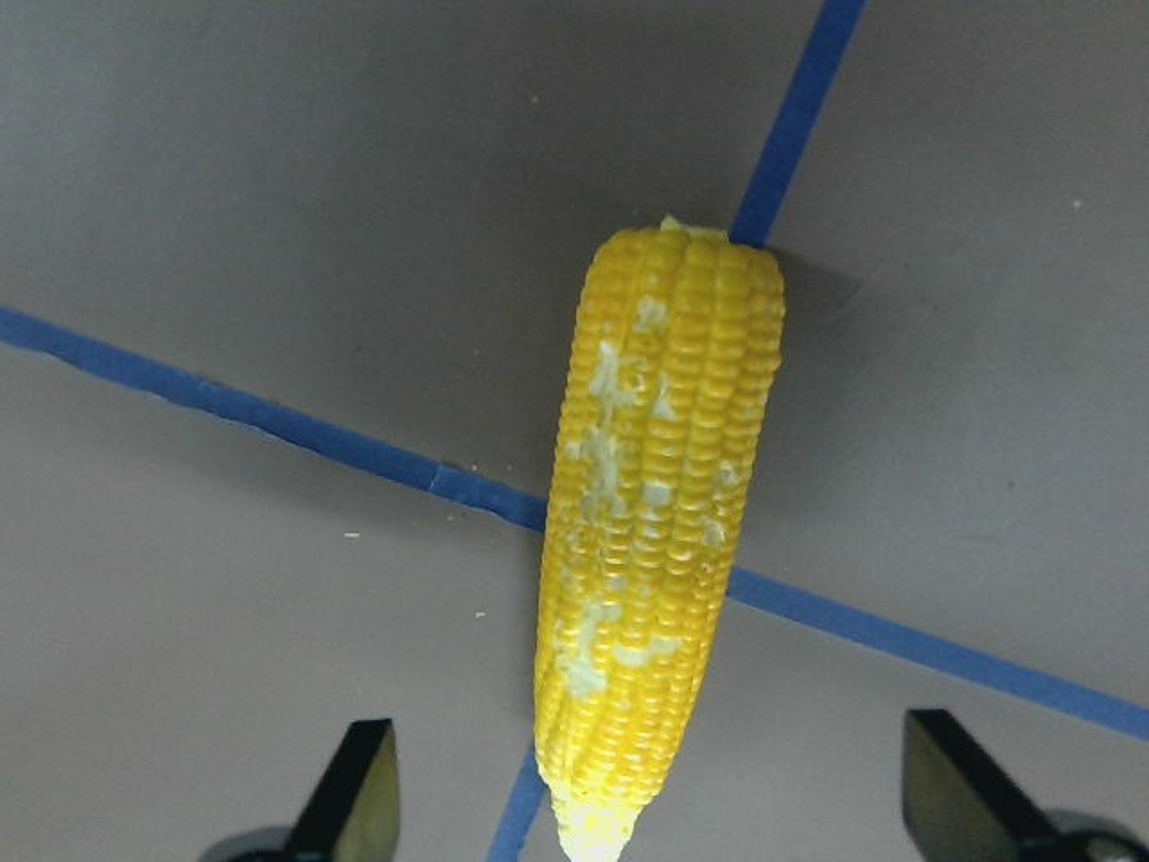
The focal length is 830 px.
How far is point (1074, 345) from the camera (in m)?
0.228
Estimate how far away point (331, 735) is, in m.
0.260
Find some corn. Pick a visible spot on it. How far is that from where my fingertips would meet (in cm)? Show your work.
Where the fingertips would meet: at (643, 732), depth ≈ 16.0 cm
Corn: at (679, 309), depth ≈ 18.1 cm
Ahead = object depth − fingertip depth = 18.1 − 16.0 = 2.1 cm
Right of the fingertips ≈ 0.9 cm
Down from the fingertips ≈ -8.5 cm
Total distance = √(ahead² + right² + down²) = √(2.1² + 0.9² + (-8.5)²) = 8.8 cm
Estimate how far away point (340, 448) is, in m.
0.238
